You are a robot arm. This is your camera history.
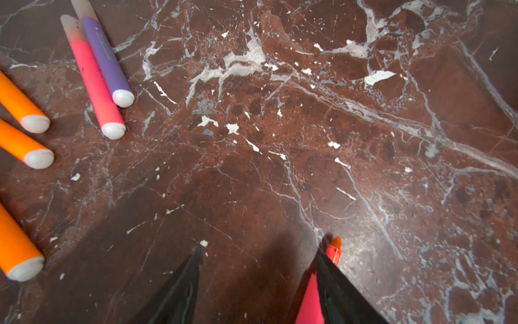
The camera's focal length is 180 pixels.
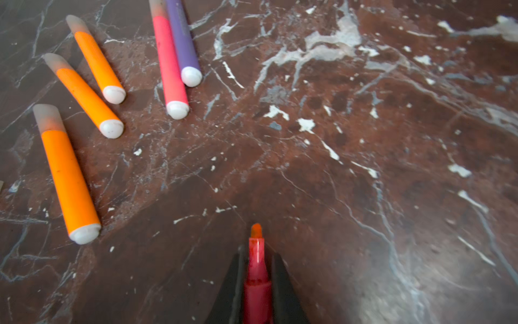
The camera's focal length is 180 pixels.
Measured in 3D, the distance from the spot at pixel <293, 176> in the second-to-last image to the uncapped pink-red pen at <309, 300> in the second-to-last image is 7.3 cm.
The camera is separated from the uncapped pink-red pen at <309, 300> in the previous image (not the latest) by 11.0 cm.
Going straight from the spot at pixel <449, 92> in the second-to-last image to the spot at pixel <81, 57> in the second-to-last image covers 31.6 cm.
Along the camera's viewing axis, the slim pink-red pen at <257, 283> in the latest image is 7.3 cm out.
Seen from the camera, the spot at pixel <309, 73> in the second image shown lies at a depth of 12.9 cm.
